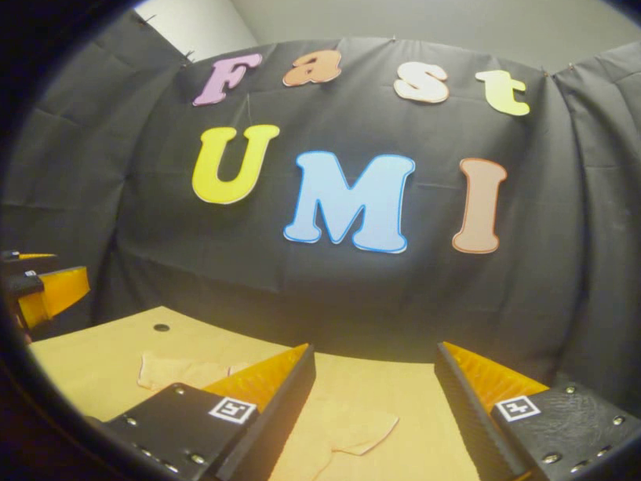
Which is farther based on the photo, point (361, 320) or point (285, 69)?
point (285, 69)

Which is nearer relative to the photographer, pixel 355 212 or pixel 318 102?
pixel 355 212

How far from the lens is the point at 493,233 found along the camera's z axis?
1.900ft

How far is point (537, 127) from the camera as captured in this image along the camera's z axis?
0.545m

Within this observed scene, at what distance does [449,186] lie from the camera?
61.3 cm

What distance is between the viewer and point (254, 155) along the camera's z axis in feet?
2.490

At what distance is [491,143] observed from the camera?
0.589 m

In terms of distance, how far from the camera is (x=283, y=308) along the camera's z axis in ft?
2.267

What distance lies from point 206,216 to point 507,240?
0.940 metres

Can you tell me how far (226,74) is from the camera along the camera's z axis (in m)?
0.871

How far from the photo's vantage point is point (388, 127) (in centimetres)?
67.4

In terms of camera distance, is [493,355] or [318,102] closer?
[493,355]

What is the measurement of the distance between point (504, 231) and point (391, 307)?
0.414 meters

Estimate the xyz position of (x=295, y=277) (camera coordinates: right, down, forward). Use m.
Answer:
(-0.072, 0.115, 0.691)

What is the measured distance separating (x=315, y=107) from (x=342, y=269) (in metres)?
0.605

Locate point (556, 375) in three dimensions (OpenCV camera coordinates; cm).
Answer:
(67.2, 48.5, 38.4)

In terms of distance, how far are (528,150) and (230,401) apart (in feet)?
3.131

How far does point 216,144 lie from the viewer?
2.631 feet

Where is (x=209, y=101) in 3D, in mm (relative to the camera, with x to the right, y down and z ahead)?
(-530, -669, 862)

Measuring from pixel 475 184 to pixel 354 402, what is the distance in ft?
2.324

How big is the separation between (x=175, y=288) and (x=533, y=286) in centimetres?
116.5
